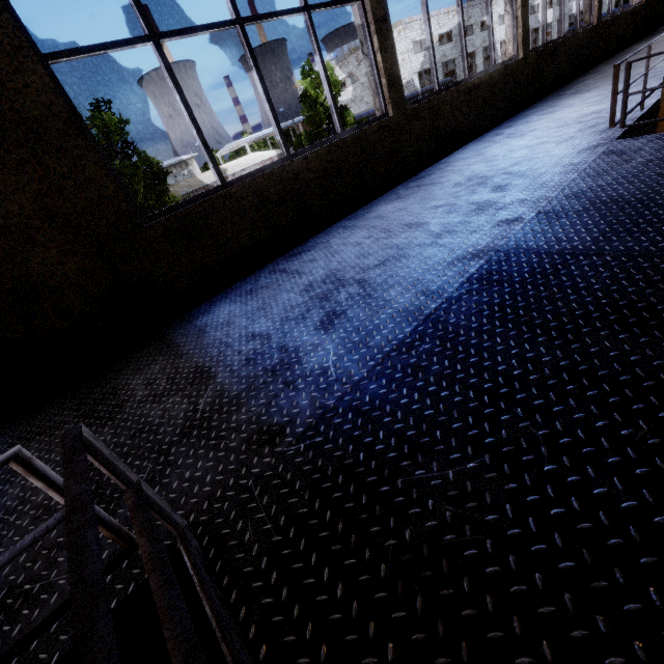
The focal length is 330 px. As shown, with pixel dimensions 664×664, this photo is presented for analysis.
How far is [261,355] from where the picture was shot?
227cm

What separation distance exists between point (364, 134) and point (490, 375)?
4204 mm

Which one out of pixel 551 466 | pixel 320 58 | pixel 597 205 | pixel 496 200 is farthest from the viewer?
pixel 320 58

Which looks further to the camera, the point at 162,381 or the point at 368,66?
the point at 368,66

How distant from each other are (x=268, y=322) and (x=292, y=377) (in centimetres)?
85

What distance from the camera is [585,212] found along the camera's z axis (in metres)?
2.39

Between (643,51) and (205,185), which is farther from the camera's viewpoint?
(205,185)

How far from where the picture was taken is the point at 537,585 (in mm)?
847

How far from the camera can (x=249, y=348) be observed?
242cm

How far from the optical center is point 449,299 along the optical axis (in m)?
2.06

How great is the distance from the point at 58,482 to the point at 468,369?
5.17 ft

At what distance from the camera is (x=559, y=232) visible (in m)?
2.28

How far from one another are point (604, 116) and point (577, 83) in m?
4.65

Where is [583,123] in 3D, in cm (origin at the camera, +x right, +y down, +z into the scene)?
(336, -278, 443)

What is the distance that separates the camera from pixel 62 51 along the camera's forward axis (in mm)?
2594

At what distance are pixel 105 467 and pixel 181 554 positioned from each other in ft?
1.87

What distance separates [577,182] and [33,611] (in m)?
4.36

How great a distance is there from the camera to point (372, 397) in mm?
1589

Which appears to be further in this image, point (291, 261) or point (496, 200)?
point (291, 261)

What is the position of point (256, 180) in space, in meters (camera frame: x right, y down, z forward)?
(-0.84, -1.70, 3.71)

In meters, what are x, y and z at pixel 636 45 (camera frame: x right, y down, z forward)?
(8.96, -8.44, 9.77)

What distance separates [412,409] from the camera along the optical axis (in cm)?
145

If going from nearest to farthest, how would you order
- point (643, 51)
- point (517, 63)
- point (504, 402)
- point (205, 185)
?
point (504, 402)
point (517, 63)
point (643, 51)
point (205, 185)
